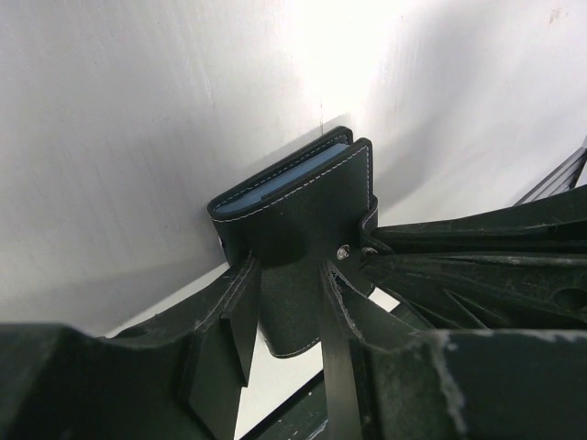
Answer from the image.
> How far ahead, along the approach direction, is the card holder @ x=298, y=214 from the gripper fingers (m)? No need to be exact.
0.01
